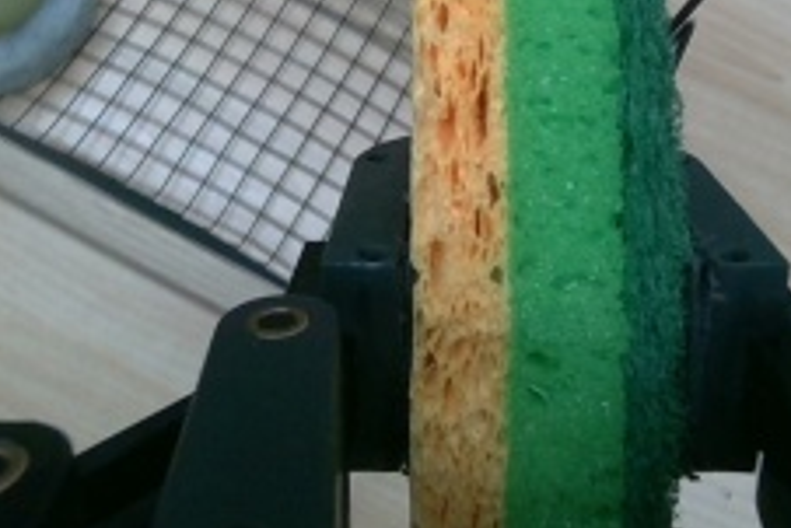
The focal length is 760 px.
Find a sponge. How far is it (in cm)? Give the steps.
Pixel: (547, 194)
Edge pixels: (414, 216), (684, 216)
Size in the image = 684 - 414 = 270 px
Actual size ≈ 2.7 cm
Distance from the camera = focal length * actual size / size in the image = 760 * 2.7 / 270 = 7.6 cm
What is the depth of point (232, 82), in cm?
32.3
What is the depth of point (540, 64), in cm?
7.9
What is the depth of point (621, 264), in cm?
7.5
